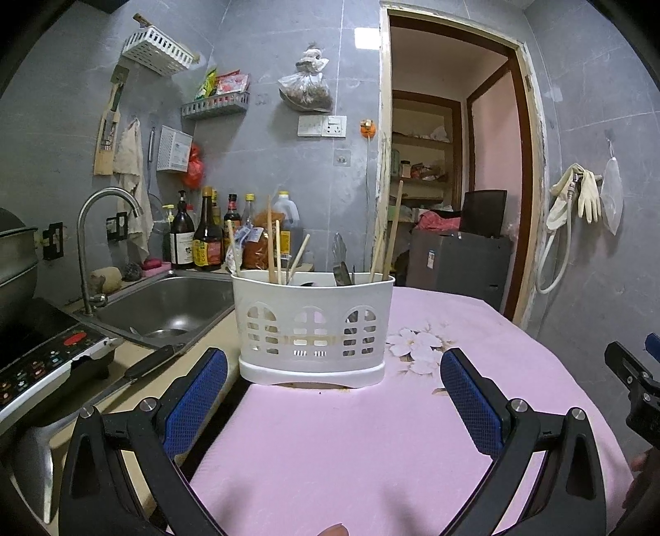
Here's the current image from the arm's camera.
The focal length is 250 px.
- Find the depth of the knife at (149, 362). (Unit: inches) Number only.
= 9.3
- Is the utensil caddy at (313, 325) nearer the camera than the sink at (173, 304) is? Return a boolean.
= True
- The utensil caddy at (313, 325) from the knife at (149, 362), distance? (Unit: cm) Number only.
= 21.2
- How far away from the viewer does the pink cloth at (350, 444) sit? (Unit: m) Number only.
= 0.195
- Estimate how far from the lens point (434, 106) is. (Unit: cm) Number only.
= 172.8
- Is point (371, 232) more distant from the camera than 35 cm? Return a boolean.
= True
